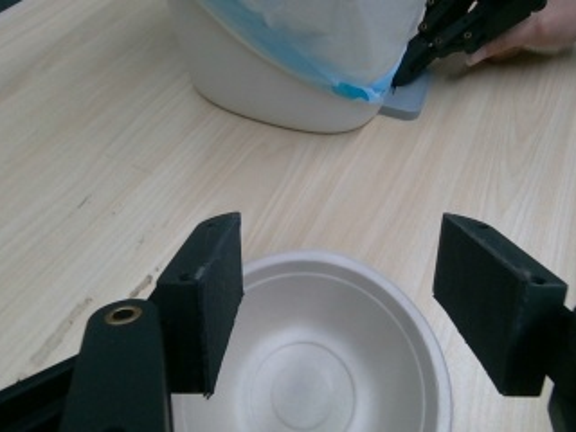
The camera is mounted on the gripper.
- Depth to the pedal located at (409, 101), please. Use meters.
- Roughly 0.331 meters.
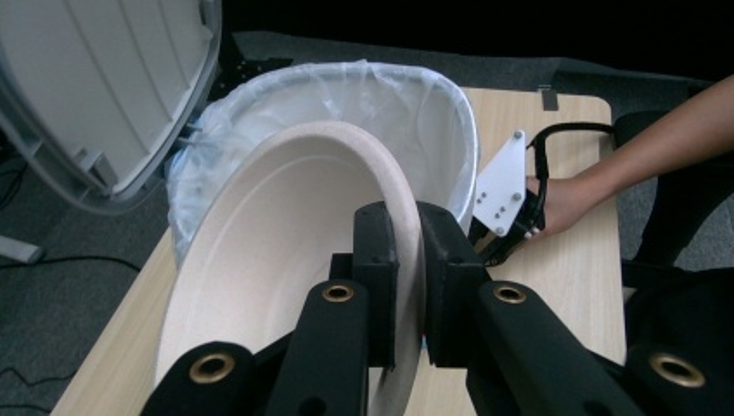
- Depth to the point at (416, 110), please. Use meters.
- Roughly 0.317 meters.
